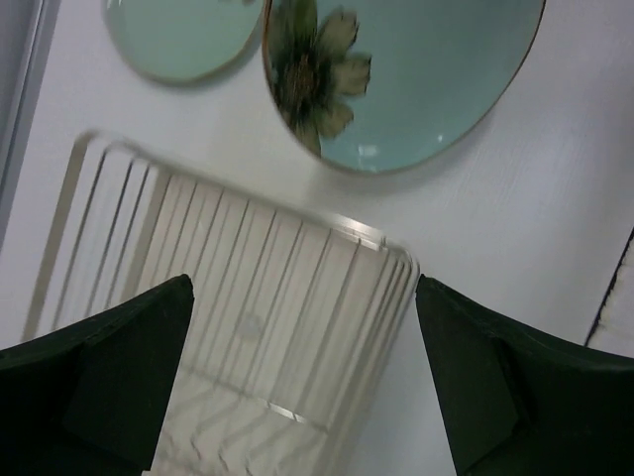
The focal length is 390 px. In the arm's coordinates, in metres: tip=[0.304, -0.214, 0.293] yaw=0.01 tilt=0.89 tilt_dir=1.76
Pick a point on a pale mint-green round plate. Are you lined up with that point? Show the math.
Pale mint-green round plate: at (172, 40)
Where the gripper would land if it went straight down: (368, 255)
Offset right in the image: about -0.225 m
Offset up in the image: about 0.251 m
Image right, in the arm's axes = (cos(yaw), sin(yaw)) = (cos(0.01), sin(0.01)) = (1.000, 0.010)
Image up, in the arm's axes = (-sin(yaw), cos(yaw)) = (-0.010, 1.000)
Move = offset right * image right + offset up * image up = -0.225 * (1.000, 0.010) + 0.251 * (-0.010, 1.000) = (-0.228, 0.249) m
New position = tip + move = (0.304, -0.214) + (-0.228, 0.249) = (0.076, 0.035) m
Distance to move = sqrt((-0.228)^2 + 0.249^2) = 0.338 m
Lined up (within 0.02 m)? 0.338 >= 0.02, so no
